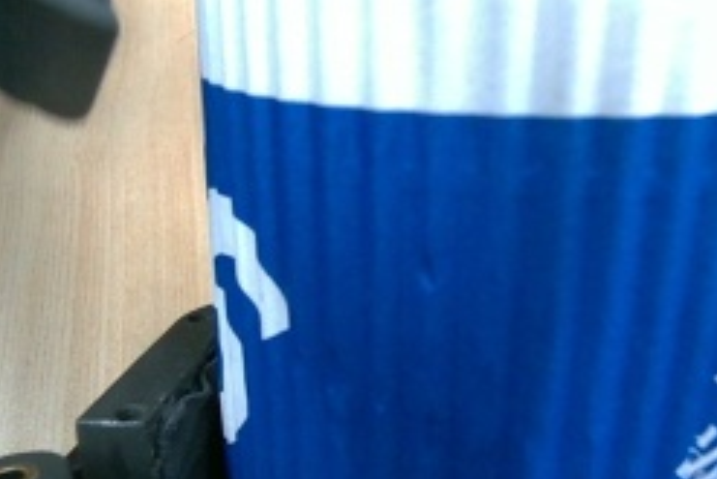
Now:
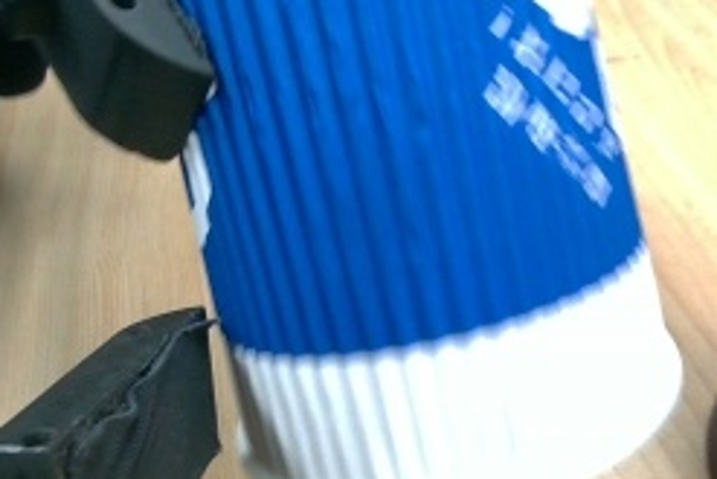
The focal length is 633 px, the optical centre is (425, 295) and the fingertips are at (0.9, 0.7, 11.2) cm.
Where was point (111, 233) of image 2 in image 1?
[94, 125]
